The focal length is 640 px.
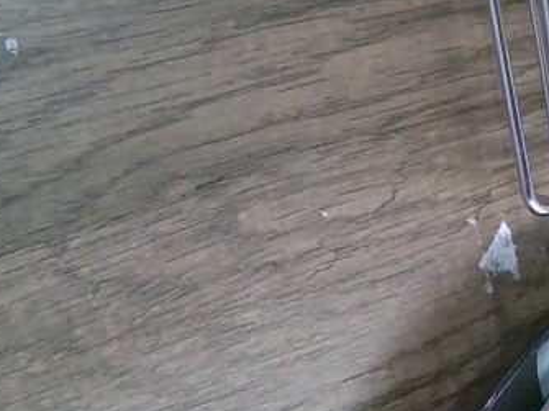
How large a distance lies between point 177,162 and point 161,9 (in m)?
0.039

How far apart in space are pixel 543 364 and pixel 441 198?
0.057m

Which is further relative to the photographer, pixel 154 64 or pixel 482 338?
pixel 482 338

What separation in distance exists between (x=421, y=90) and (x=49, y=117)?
10.1 centimetres

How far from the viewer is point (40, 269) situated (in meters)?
0.165

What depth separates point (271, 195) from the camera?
17.9 cm

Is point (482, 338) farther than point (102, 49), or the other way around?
point (482, 338)

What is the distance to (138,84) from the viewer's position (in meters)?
0.172

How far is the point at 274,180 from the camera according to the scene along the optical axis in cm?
17.9

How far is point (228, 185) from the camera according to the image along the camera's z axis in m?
0.176

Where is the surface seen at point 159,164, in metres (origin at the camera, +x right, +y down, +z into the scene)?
(-0.029, -0.010, 0.173)

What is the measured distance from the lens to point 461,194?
19.3cm

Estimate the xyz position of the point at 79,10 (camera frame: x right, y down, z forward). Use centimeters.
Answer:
(-4.6, -4.6, 16.9)

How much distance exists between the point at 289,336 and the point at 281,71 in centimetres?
7.3

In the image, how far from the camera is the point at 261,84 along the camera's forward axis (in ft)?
0.589

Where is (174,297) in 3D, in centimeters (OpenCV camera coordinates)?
(-2.6, 2.4, 17.2)

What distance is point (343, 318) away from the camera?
183 millimetres

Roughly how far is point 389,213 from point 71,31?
9.4 centimetres

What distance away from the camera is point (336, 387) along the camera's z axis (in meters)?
0.182

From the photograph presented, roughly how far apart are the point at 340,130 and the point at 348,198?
19 millimetres

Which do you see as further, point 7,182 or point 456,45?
point 456,45
